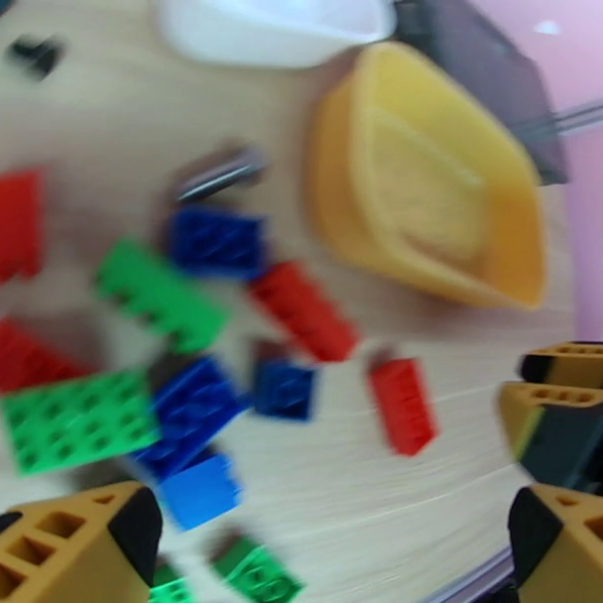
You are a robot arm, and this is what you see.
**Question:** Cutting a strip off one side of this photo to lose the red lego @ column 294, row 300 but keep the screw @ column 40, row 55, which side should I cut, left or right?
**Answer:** Right

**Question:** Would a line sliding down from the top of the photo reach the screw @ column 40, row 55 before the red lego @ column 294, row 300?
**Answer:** Yes

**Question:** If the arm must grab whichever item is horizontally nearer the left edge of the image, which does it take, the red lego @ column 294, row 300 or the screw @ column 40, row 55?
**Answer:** The screw

